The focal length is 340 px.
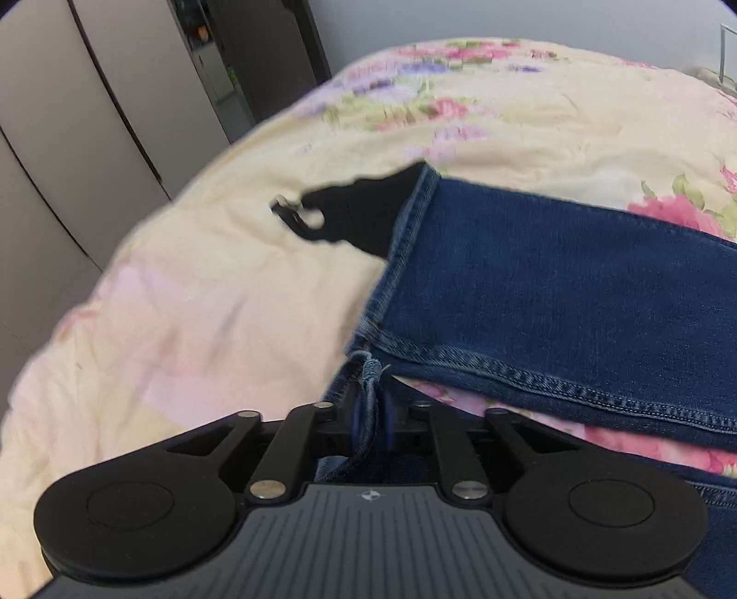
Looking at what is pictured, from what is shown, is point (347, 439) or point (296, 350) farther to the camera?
point (296, 350)

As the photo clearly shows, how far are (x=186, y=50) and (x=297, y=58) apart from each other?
2.754ft

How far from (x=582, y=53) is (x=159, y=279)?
938mm

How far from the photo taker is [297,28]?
1463mm

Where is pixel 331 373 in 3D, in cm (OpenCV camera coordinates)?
(-2.1, 3.6, 18.2)

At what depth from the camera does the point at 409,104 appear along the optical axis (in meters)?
0.38

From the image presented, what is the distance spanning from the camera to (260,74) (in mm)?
1863

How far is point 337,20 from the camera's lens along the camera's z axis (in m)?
1.56

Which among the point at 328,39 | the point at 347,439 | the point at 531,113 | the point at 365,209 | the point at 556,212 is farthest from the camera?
the point at 328,39

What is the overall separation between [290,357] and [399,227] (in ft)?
0.39

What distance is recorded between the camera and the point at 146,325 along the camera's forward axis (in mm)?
211

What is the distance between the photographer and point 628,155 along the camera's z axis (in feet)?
0.82

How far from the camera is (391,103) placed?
0.39 meters

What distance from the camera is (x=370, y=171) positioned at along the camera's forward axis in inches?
11.69

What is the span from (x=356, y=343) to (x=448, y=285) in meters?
0.07

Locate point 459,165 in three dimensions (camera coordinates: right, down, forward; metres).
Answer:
(0.081, -0.128, 0.284)

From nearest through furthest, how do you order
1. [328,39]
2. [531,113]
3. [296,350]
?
[296,350]
[531,113]
[328,39]

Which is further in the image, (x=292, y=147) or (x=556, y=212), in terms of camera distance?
(x=292, y=147)

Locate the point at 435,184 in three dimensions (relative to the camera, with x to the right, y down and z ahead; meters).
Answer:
(0.053, -0.100, 0.264)

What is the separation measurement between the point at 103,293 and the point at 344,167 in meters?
0.27

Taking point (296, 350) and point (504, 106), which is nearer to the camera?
point (296, 350)

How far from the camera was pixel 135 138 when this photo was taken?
980 millimetres

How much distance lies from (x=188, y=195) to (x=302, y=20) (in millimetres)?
1829
